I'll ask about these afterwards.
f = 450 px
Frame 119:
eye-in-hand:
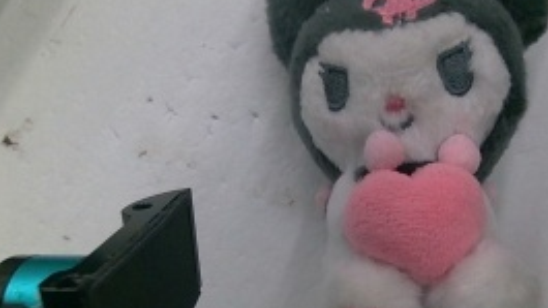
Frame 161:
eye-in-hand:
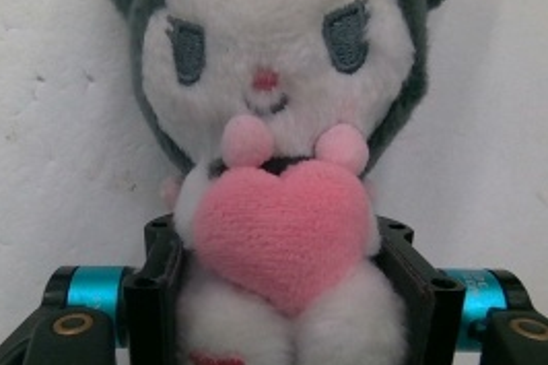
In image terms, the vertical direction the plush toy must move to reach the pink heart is down.
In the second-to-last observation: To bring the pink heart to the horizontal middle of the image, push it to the left.
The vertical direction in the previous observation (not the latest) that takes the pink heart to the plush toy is up.
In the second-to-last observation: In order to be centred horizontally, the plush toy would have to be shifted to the left.
